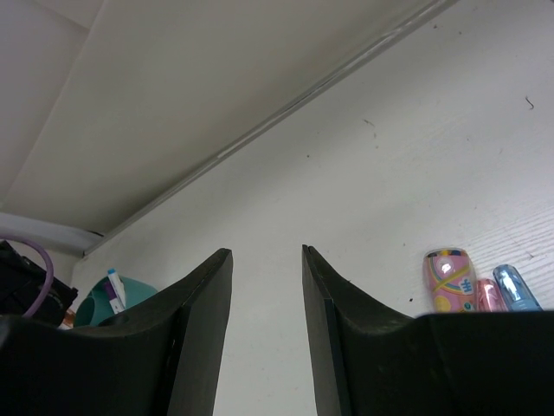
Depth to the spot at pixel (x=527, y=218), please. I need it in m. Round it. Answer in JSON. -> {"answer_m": 0.34}
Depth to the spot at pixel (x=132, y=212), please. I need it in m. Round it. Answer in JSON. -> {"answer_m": 0.91}
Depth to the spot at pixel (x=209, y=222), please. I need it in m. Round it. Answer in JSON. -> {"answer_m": 0.64}
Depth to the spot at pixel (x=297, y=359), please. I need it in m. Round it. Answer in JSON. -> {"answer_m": 0.43}
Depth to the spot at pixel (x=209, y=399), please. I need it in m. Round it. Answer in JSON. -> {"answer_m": 0.10}
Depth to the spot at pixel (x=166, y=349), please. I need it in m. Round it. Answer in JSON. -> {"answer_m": 0.06}
